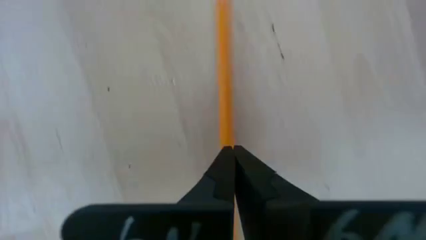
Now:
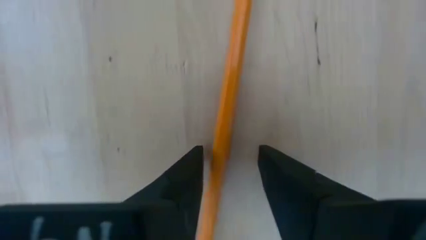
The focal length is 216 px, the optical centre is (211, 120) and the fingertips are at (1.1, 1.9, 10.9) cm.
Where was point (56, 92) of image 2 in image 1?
[65, 126]
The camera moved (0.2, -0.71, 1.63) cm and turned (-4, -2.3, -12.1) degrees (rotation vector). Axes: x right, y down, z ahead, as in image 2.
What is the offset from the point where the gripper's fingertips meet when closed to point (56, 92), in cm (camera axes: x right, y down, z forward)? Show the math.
In image 1: (65, 126)
Lens distortion: small
Corrected for the turn = (65, 126) rotated by (4, 2.3, 12.1) degrees = (80, 82)
Shift in x = 80 - 56 = 24 px
Pixels from centre = 80 - 211 = -131 px
Depth = (focal length * move right - pixels from centre * move ahead) / shift = (216 * 0.2 - (-131) * 1.63) / 24 = (43.2 - (-213.53)) / 24 = 256.73 / 24 = 10.7 cm
Right of the camera = (x - centre x) * depth / focal length = (56 - 211) * 10.7 / 216 = -7.7 cm
Down from the camera = (y - centre y) * depth / focal length = (92 - 120) * 10.7 / 216 = -1.4 cm
Offset = (right, down, depth) - fingertips = (-7.7, -1.4, 10.7) - (1.1, 1.9, 10.9) = (-8.8, -3.3, -0.2) cm
Would closing now pinch that exact spot? no
